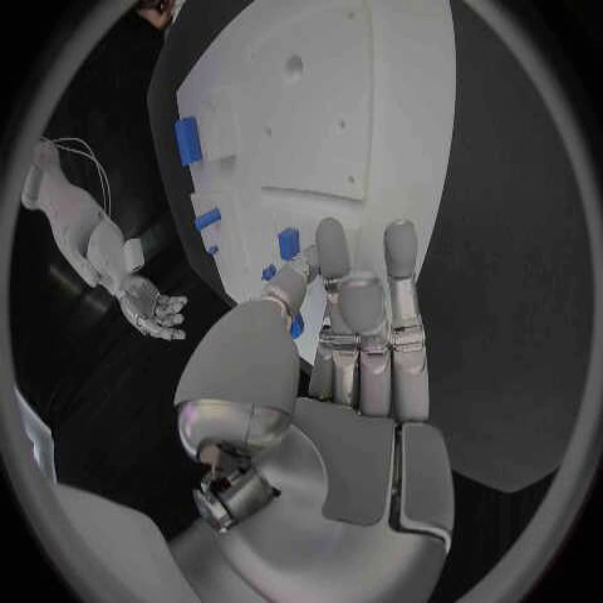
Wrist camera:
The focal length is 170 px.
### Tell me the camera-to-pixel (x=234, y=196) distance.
203 mm

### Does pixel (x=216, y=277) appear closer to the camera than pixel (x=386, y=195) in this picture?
nope

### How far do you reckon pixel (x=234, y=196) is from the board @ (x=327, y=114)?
160 mm

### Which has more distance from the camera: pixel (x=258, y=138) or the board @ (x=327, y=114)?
pixel (x=258, y=138)

